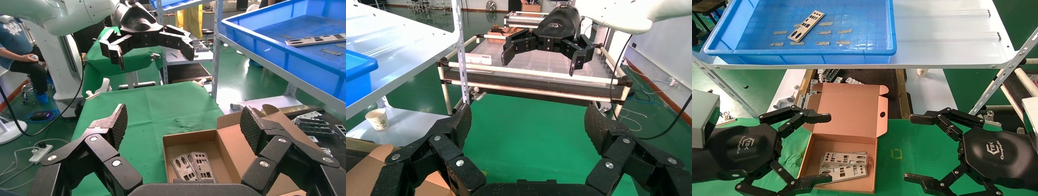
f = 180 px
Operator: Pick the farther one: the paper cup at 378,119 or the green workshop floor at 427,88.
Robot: the green workshop floor
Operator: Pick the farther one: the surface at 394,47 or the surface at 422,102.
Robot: the surface at 422,102
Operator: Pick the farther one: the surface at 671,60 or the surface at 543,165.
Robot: the surface at 671,60
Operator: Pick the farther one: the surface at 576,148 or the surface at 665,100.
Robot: the surface at 665,100
